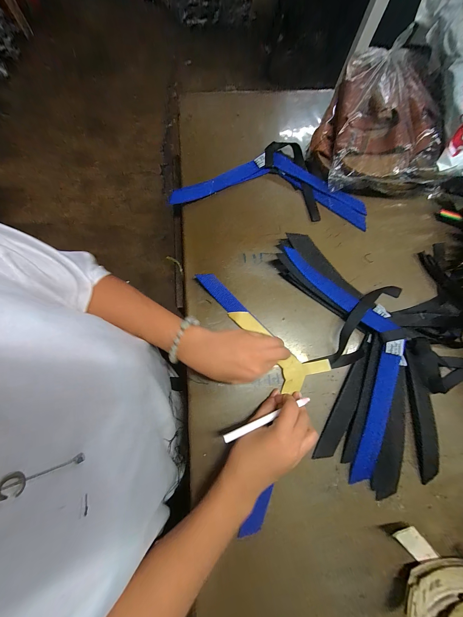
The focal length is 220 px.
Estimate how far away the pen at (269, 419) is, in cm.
27.9
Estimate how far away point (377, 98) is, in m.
0.363
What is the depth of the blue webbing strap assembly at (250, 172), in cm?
41.4
